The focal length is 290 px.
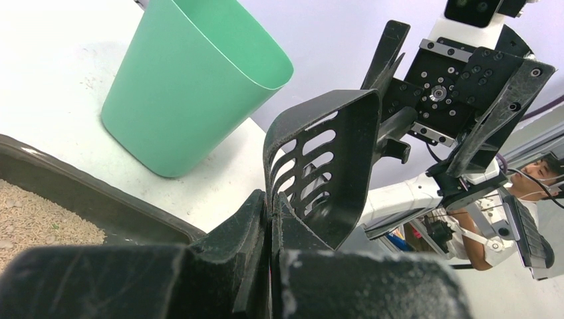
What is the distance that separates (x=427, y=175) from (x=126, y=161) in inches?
22.98

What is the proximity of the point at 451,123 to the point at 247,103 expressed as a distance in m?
0.253

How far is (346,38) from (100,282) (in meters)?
0.778

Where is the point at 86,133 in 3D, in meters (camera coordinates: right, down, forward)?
(-0.309, -0.046, 0.453)

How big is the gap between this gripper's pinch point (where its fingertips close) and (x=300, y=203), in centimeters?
4.0

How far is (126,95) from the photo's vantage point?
43.2 centimetres

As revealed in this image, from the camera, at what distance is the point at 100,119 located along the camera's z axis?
48.5 centimetres

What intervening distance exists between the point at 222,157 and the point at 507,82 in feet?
1.731

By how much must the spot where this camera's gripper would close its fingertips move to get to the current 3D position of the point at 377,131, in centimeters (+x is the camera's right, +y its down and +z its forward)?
(6.6, -3.7, 3.2)

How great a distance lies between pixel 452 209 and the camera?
0.592 metres

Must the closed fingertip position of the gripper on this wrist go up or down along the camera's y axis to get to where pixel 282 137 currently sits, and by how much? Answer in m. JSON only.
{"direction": "up", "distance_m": 0.028}

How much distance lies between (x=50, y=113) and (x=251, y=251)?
0.498m

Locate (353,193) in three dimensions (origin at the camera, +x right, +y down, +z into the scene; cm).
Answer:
(5.3, 2.2, 20.8)

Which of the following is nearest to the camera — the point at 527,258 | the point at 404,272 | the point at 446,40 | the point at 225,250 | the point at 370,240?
the point at 404,272

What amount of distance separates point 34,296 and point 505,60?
0.331 meters

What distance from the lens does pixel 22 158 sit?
288mm

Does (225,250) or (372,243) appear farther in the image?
(372,243)

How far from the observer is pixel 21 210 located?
1.056 ft

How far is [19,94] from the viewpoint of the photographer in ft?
1.362

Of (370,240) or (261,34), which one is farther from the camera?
(370,240)

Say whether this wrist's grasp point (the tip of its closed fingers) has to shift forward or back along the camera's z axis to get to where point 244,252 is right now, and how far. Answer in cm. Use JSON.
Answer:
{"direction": "back", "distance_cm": 7.6}

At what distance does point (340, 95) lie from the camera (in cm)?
16.1

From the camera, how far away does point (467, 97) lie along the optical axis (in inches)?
10.73

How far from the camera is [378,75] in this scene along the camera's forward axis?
0.279 meters

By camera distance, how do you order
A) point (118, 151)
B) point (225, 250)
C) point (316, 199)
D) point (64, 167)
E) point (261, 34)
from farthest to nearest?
point (261, 34)
point (118, 151)
point (64, 167)
point (316, 199)
point (225, 250)

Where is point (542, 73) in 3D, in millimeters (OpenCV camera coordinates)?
(213, -73, 231)

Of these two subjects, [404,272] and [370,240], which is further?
[370,240]
